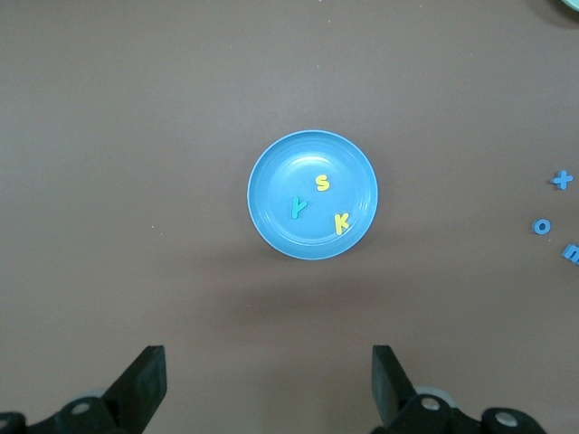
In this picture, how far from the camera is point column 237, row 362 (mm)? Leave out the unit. 602
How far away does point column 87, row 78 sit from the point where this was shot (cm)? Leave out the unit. 52.5
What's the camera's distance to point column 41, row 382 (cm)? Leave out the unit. 61.0
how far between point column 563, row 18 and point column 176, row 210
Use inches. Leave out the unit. 25.4
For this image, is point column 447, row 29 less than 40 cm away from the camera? No.
